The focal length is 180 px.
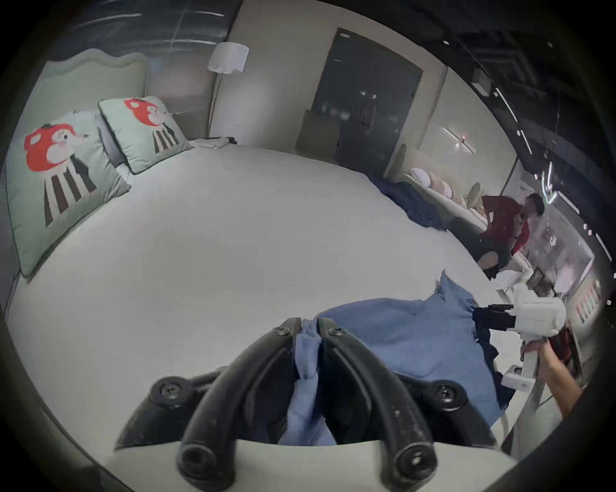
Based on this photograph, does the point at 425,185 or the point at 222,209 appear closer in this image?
the point at 222,209

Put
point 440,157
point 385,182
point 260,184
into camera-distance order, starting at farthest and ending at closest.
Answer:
point 440,157 → point 385,182 → point 260,184

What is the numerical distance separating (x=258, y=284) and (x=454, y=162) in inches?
160.83

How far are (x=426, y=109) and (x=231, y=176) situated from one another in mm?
3276

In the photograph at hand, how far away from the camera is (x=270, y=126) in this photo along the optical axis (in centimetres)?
204.9

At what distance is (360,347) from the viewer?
77 millimetres

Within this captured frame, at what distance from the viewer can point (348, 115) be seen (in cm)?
211.4

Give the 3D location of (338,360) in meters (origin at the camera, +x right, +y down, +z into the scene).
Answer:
(0.014, 0.052, 0.072)

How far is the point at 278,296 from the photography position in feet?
0.847

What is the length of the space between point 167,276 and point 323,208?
1.396 ft

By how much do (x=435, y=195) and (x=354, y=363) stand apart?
256.0 cm

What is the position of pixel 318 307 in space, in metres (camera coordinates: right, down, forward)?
(0.015, 0.091, 0.259)

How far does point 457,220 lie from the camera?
4.796ft

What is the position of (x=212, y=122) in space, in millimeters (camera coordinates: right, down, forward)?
(-1262, -1644, 1835)

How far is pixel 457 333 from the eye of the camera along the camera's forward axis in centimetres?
24.3

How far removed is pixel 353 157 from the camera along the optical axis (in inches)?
100.41

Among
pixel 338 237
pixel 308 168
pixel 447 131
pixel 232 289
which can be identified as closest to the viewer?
pixel 232 289

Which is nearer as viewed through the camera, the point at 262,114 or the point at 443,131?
the point at 262,114

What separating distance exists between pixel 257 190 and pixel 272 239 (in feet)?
0.763

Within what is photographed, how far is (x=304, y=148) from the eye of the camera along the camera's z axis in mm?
1526

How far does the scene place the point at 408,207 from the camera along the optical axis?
2.427ft

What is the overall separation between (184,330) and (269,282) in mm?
141

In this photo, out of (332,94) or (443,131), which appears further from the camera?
(443,131)
